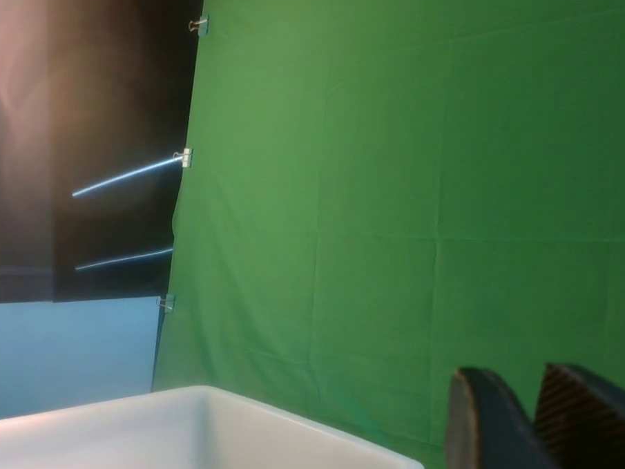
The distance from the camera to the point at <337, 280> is 857 mm.
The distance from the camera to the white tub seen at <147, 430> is 871 mm.
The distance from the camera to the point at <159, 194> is 1151 mm.
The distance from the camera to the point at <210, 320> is 1018 mm.
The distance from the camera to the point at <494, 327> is 709 mm.
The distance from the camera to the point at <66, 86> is 1056 mm.
